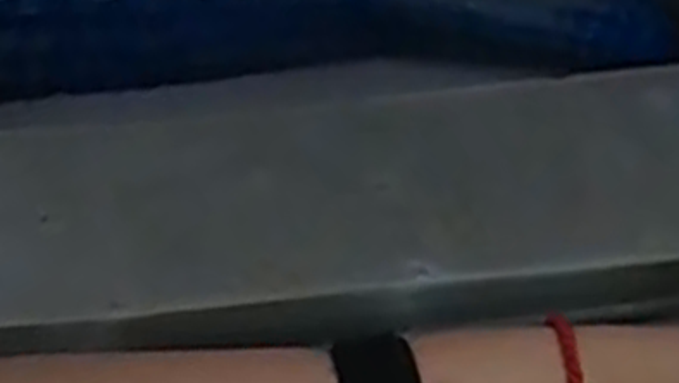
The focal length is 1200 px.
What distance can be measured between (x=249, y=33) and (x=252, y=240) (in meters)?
0.227

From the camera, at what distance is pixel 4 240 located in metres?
0.438

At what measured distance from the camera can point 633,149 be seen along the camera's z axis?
484 millimetres

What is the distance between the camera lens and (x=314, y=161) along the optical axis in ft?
1.535

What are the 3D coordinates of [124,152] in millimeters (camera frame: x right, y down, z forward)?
(-85, -15, 474)

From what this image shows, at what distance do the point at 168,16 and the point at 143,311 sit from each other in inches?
9.56

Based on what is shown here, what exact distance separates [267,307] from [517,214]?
10.7cm

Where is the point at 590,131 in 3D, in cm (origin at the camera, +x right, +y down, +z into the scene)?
(10.2, -2.4, 49.3)

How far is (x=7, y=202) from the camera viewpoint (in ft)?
1.500

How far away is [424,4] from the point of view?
61.9 cm

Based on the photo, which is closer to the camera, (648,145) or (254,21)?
(648,145)

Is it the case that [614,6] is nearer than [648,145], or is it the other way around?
[648,145]

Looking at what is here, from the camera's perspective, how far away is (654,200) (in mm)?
465

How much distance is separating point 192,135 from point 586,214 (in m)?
0.159

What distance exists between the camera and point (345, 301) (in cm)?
40.9

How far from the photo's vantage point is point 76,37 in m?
0.626

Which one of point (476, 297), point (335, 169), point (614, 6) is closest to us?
point (476, 297)

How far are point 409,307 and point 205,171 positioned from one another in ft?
0.326

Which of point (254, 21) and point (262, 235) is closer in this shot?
point (262, 235)

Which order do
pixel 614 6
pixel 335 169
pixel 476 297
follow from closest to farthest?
1. pixel 476 297
2. pixel 335 169
3. pixel 614 6

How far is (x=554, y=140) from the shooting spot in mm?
489

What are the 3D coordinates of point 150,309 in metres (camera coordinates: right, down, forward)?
(-0.064, 0.040, 0.403)

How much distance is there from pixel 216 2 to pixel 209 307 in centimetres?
25.9
